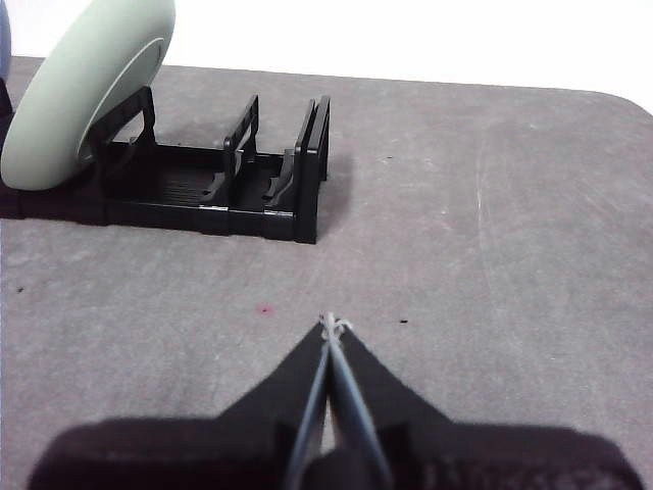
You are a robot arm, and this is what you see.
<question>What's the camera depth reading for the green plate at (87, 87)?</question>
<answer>Depth: 28.6 cm.</answer>
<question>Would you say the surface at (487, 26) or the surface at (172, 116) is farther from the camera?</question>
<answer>The surface at (487, 26) is more distant.</answer>
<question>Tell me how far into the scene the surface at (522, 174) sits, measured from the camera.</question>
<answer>Estimated at 47.5 cm.</answer>
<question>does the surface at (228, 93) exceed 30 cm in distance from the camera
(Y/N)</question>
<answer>Y</answer>
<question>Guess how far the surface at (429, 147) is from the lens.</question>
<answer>It's roughly 51.9 cm from the lens.</answer>
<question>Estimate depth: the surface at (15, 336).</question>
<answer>26.7 cm.</answer>
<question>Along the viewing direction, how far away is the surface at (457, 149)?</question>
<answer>The surface at (457, 149) sits about 51.7 cm away.</answer>
